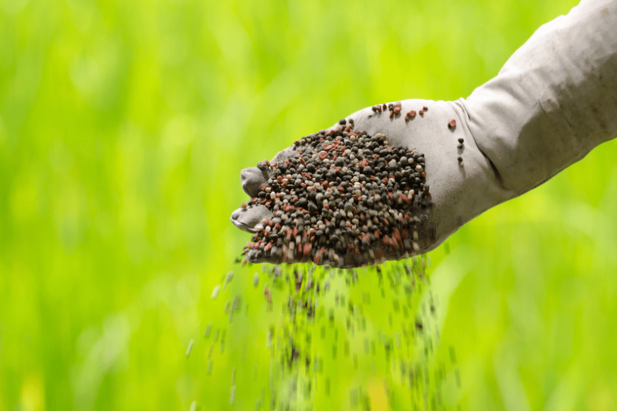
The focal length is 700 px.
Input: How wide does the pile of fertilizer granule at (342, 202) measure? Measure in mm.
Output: Roughly 88 millimeters.
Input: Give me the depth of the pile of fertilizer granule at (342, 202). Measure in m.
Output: Roughly 0.445 meters.
